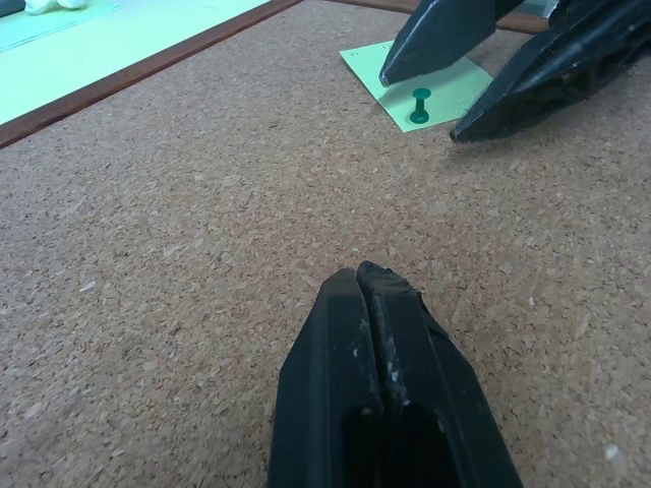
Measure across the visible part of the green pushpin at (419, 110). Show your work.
Actual size ≈ 1.3 cm
Endpoints: (419, 123), (421, 89)
Apparent size = √((421 − 419)² + (123 − 89)²) = 34 px
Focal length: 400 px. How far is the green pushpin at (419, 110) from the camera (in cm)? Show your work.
Depth = focal length × actual size / apparent size = 400 × 1.3 / 34 = 15.3 cm
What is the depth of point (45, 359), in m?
0.10
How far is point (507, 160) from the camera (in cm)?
14.0
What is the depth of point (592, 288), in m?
0.10
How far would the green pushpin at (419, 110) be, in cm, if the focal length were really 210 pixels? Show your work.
Depth = focal length × actual size / apparent size = 210 × 1.3 / 34 = 8.0 cm
